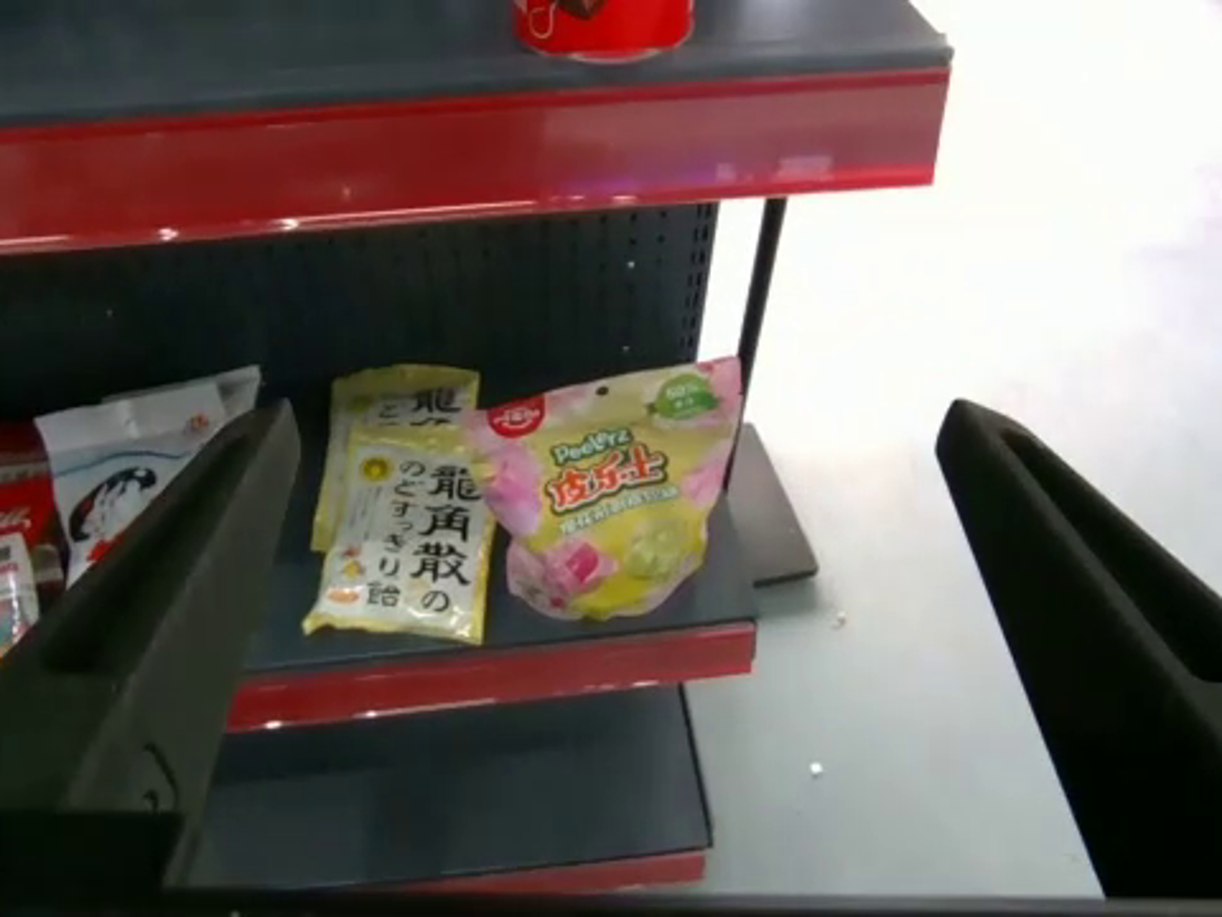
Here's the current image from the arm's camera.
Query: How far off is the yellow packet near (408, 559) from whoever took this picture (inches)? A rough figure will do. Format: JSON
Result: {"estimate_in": 25}
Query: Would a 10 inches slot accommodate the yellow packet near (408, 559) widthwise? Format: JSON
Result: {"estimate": true}
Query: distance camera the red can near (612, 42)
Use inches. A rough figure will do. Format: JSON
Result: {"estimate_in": 11}
